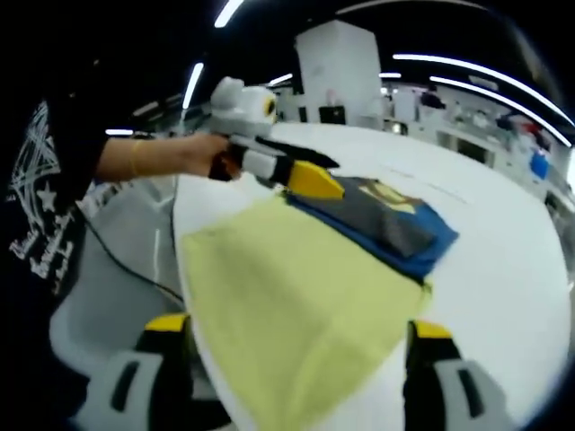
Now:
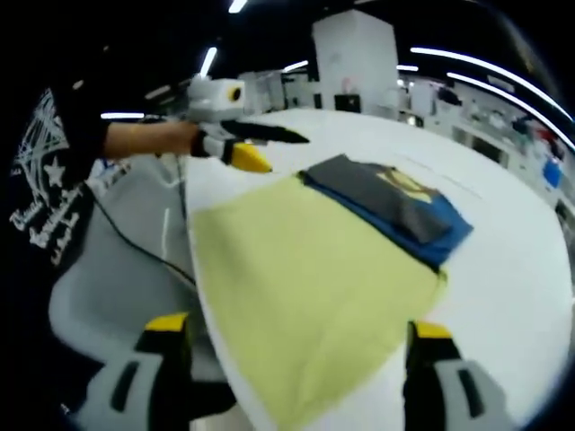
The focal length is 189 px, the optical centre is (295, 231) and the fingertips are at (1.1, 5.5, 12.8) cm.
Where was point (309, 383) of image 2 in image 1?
[299, 395]
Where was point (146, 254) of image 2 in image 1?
[138, 277]
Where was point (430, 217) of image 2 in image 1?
[414, 229]
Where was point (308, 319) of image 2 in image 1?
[295, 334]
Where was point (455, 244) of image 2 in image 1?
[440, 254]
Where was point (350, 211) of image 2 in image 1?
[333, 228]
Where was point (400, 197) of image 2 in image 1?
[382, 210]
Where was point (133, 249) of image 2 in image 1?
[125, 272]
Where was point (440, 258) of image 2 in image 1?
[425, 270]
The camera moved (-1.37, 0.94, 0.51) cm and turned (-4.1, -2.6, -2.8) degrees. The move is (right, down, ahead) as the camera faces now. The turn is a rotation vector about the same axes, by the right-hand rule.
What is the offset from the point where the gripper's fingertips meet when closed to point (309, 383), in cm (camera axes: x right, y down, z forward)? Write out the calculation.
Match in image 1: (299, 395)
Lens distortion: too large to triangulate
Estimated depth ≈ 12.3 cm
Right of the camera ≈ 1.2 cm
Down from the camera ≈ 13.1 cm
From the fingertips = (right, down, depth) - fingertips = (1.2, 13.1, 12.3) - (1.1, 5.5, 12.8) = (0.1, 7.6, -0.5) cm
Would the fingertips close on that exact spot? no
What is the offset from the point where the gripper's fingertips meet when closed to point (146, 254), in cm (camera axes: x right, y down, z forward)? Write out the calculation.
Match in image 1: (138, 277)
Lens distortion: too large to triangulate
Estimated depth ≈ 21.9 cm
Right of the camera ≈ -22.4 cm
Down from the camera ≈ 3.4 cm
From the fingertips = (right, down, depth) - fingertips = (-22.4, 3.4, 21.9) - (1.1, 5.5, 12.8) = (-23.5, -2.1, 9.1) cm
Would the fingertips close on that exact spot? no
